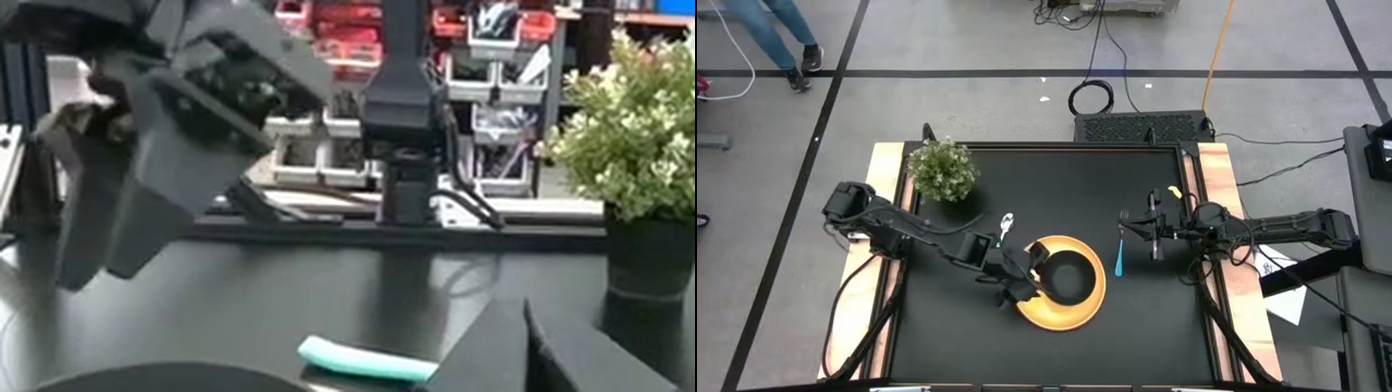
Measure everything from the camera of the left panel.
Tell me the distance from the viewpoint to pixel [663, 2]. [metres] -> Depth: 3.373 metres.
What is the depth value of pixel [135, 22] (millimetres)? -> 337 millimetres, roughly.
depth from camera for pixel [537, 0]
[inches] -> Its depth is about 86.1 inches.
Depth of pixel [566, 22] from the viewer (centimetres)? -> Somewhere near 245.7 centimetres.
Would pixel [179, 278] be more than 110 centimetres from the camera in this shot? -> No
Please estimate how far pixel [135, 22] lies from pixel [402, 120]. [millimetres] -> ~384 millimetres
